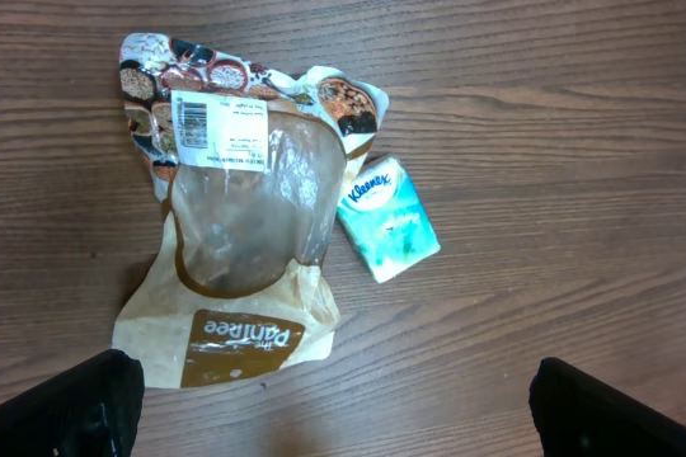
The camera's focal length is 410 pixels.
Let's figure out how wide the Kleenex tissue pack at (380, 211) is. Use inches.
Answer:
The real width of the Kleenex tissue pack at (380, 211) is roughly 2.0 inches.
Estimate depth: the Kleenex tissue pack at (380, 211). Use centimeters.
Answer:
The Kleenex tissue pack at (380, 211) has a depth from the camera of 27.3 centimeters.
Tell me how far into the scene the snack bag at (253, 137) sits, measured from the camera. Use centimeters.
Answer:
The snack bag at (253, 137) has a depth from the camera of 22.1 centimeters.
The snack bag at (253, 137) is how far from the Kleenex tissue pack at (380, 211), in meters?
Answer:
The distance from the Kleenex tissue pack at (380, 211) to the snack bag at (253, 137) is 0.098 meters.
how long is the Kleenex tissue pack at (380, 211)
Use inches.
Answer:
The span of the Kleenex tissue pack at (380, 211) along its longest direction is 2.9 inches.
